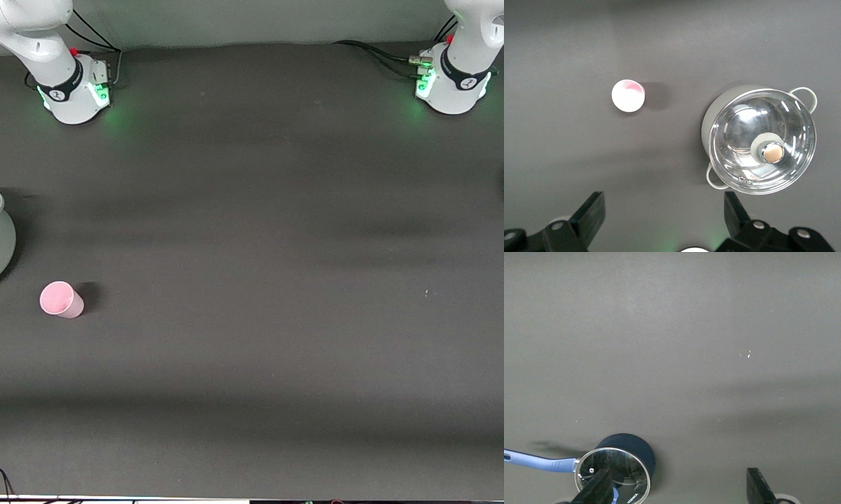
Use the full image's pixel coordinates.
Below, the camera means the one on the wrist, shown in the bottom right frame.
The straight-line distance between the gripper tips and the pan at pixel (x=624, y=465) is 0.400 m.
